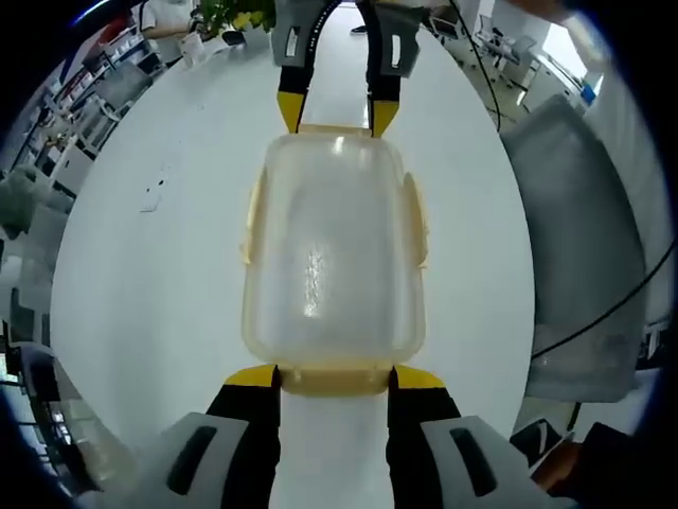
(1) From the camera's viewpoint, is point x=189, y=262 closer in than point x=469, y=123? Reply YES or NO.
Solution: YES.
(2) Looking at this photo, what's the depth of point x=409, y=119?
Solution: Its depth is about 296 mm.
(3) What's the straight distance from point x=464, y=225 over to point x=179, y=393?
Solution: Roughly 426 mm in a straight line.
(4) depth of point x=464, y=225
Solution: Approximately 242 mm.
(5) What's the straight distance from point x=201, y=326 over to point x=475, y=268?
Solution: About 330 mm.
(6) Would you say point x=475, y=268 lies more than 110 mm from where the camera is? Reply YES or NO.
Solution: YES.
